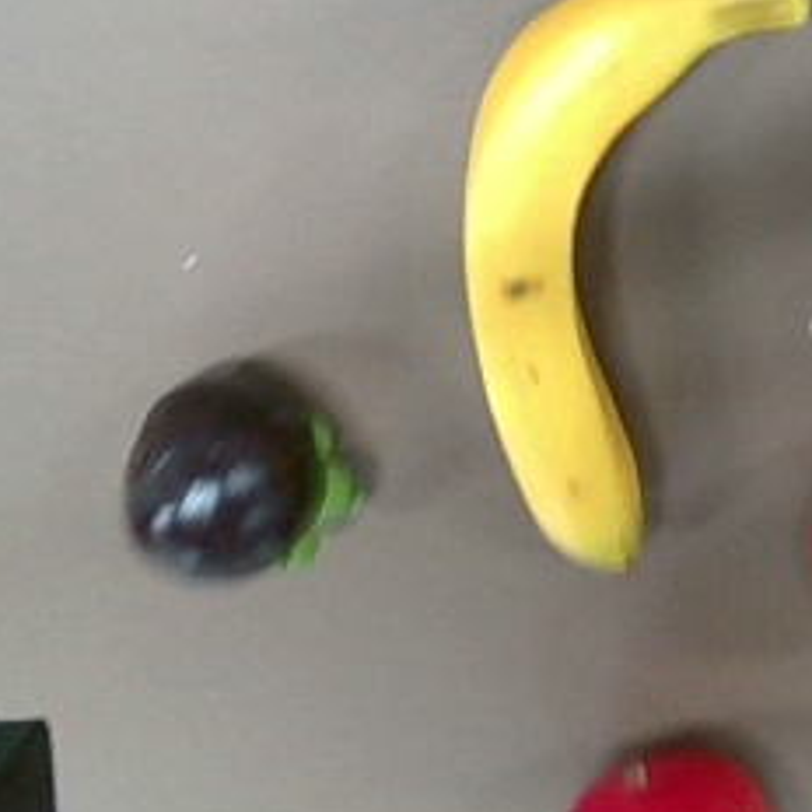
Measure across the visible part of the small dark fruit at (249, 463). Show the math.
True size ≈ 6.9 cm
Edges: (150, 563), (313, 400)
Size in the image = √((313 - 150)² + (563 - 400)²) = 231 px
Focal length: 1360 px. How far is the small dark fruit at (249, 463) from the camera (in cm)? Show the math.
Distance = focal length × true size / size in the image = 1360 × 6.9 / 231 = 40.6 cm
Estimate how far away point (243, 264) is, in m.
0.422
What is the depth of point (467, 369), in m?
0.425
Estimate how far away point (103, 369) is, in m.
0.441
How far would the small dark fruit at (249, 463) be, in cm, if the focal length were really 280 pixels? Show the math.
Distance = focal length × true size / size in the image = 280 × 6.9 / 231 = 8.4 cm
